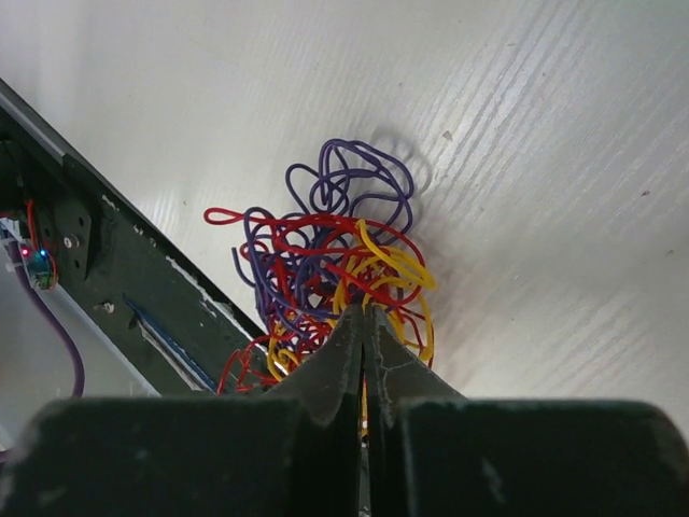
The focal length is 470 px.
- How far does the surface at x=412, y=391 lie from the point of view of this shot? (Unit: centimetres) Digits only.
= 7.9
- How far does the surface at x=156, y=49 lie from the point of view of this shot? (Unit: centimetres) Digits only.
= 25.1
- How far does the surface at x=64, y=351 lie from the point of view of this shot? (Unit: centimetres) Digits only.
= 43.2
